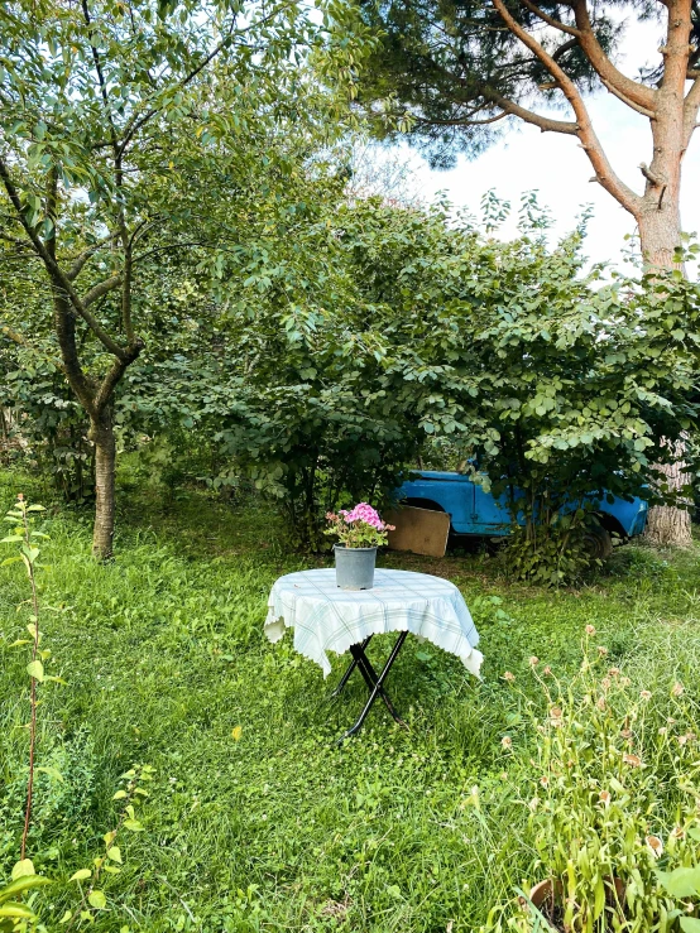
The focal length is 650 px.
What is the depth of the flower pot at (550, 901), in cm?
164.9
